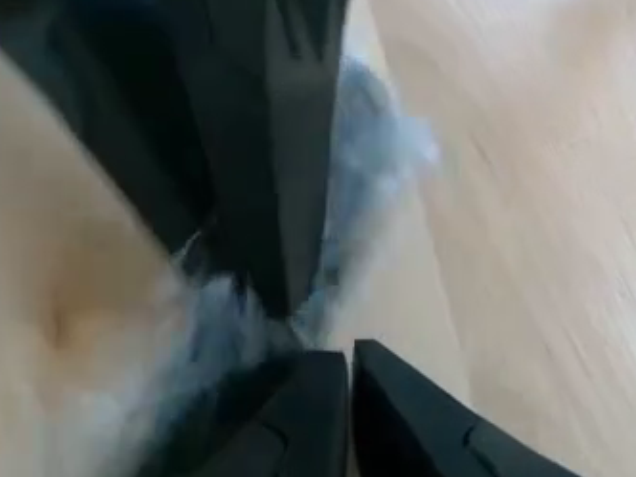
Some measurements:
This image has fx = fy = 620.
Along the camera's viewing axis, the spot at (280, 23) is 0.079 metres out.
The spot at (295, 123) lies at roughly 0.084 metres from the camera.
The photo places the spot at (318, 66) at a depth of 0.084 metres.
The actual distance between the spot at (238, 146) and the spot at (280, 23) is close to 0.017 metres.
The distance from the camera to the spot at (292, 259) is 0.091 metres.
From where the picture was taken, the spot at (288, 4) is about 0.078 metres away.
